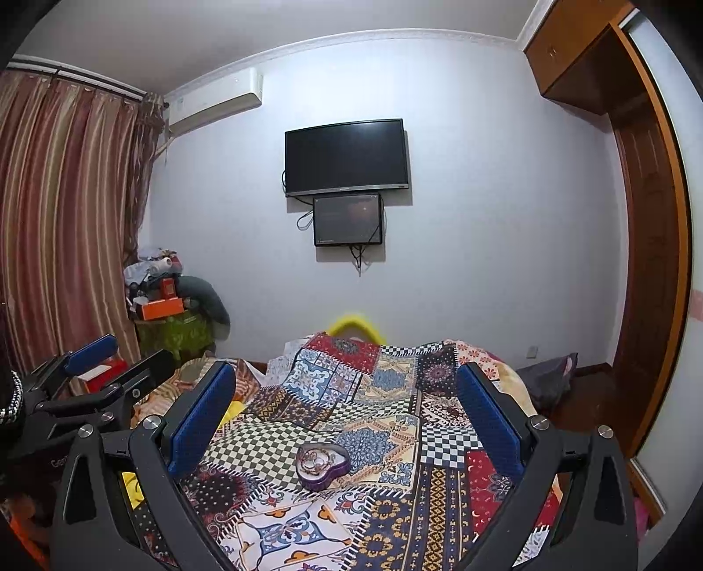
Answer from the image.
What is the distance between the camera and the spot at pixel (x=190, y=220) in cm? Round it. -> The depth is 180 centimetres.
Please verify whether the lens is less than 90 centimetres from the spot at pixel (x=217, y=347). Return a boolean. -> false
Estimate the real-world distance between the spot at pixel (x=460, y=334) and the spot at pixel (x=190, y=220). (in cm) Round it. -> Best guess: 208 centimetres.
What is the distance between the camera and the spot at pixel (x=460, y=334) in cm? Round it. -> It's 157 centimetres away.
